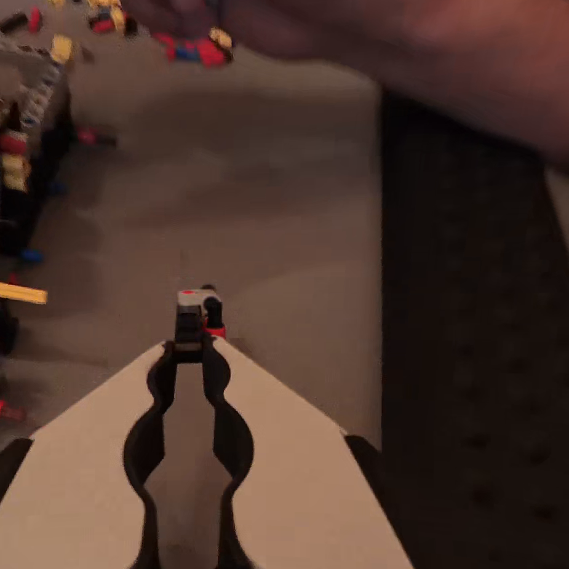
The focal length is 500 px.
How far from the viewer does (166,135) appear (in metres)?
0.303

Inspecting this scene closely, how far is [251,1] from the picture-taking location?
10.32 inches

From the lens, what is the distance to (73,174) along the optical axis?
257 millimetres

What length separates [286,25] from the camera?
271mm

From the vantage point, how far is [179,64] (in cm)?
36.0

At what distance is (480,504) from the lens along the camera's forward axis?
174mm

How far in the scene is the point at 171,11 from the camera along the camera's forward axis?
241mm
